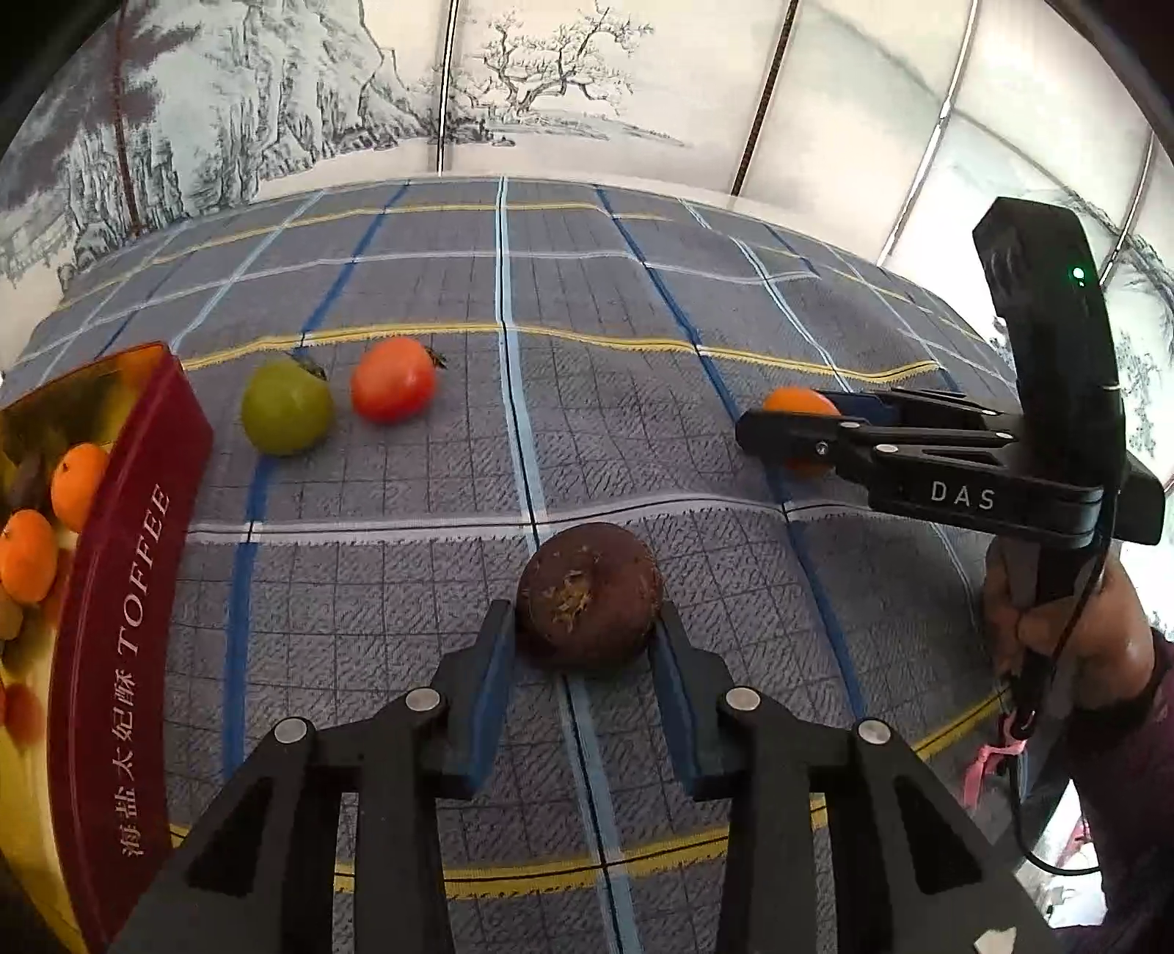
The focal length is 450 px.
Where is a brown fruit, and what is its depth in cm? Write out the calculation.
Pixel: (591, 602)
Endpoints: (569, 671), (608, 523)
Span in pixels = sqrt((608 - 569)^2 + (671 - 523)^2) = 153 px
True span: about 4.0 cm
Depth = focal length * true span / span in pixels = 450 * 4.0 / 153 = 11.8 cm
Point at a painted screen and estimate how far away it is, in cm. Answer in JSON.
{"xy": [550, 110], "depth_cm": 47.2}
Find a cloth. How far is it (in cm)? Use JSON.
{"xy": [660, 293], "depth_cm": 26.6}
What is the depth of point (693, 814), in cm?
10.2
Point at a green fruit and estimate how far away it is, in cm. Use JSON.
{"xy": [286, 414], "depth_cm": 13.2}
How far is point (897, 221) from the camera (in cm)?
70.0
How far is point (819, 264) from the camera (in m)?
0.40
